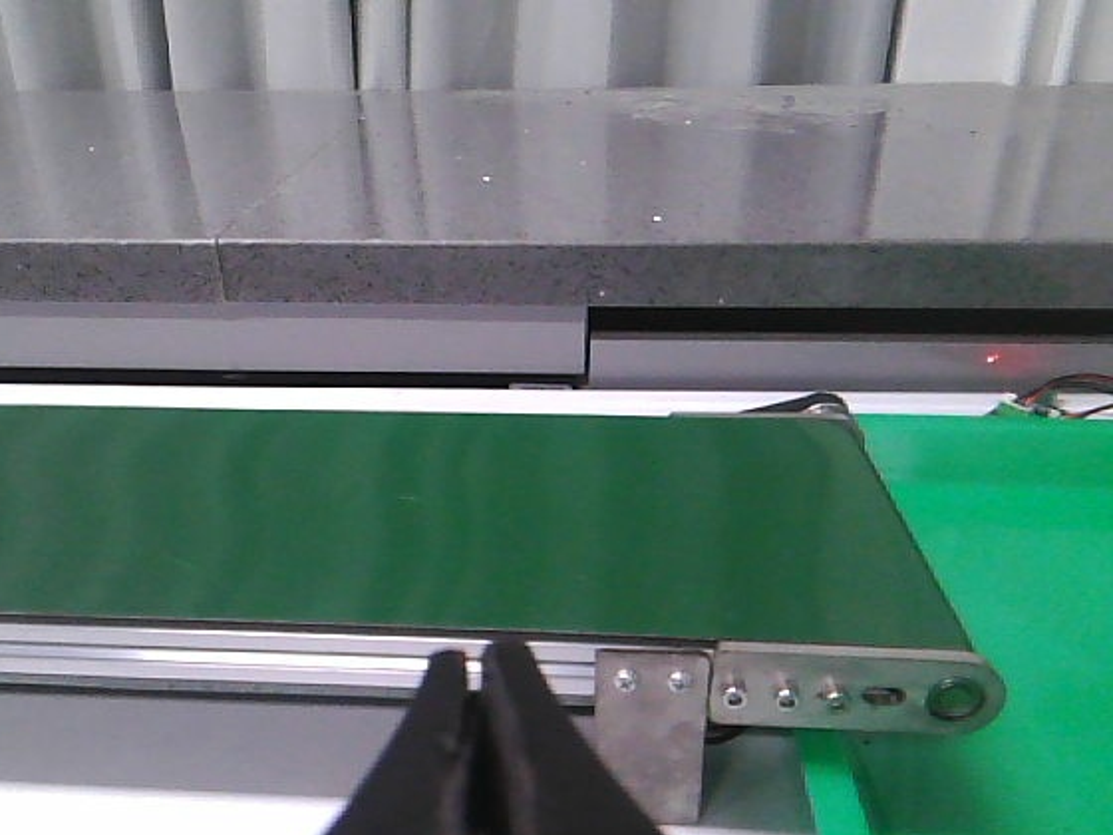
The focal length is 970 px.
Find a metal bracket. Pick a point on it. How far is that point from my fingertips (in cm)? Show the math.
Where the fingertips would meet: pixel (490, 720), depth: about 11.7 cm
Metal bracket: pixel (650, 694), depth: about 28.1 cm
Ahead = object depth - fingertip depth = 28.1 - 11.7 = 16.4 cm
Right of the fingertips: about 4.7 cm
Down from the fingertips: about 3.7 cm
Distance = sqrt(ahead^2 + right^2 + down^2) = sqrt(16.4^2 + 4.7^2 + 3.7^2) = 17.5 cm
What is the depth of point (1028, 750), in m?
0.32
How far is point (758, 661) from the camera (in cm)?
27.4
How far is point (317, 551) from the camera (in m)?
0.33
